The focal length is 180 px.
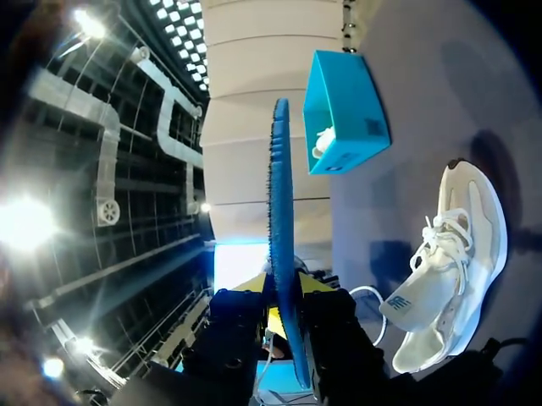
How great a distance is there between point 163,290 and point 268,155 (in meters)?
6.296

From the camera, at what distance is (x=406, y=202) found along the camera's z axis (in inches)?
12.01

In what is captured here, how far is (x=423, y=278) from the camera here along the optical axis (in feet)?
0.418

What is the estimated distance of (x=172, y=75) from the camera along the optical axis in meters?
4.297

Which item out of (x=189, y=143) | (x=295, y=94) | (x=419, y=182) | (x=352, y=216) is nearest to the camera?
(x=419, y=182)

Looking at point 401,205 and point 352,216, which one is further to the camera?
point 352,216

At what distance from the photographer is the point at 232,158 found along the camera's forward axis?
5.929ft

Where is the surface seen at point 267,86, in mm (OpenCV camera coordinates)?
(-202, -1533, 1865)

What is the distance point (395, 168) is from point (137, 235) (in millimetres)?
6214

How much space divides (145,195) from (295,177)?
17.293 feet

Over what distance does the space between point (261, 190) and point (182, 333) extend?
305.29 inches

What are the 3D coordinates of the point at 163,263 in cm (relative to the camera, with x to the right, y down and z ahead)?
(-435.2, 202.0, 521.8)

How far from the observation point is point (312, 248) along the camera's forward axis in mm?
2042

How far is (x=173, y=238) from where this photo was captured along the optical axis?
5835 mm

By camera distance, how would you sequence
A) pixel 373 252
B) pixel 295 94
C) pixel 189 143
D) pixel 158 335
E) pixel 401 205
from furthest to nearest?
pixel 189 143
pixel 158 335
pixel 295 94
pixel 373 252
pixel 401 205

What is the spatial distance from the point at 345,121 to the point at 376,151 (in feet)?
0.419

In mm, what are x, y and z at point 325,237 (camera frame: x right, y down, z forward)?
(493, 339, 2015)

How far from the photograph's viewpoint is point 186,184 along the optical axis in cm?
650.9

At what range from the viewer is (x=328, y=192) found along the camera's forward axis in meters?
1.906

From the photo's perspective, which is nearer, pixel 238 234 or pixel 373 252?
pixel 373 252

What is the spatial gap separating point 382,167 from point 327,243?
1.738 meters

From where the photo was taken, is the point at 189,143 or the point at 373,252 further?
the point at 189,143

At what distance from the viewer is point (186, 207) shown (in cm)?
660.8
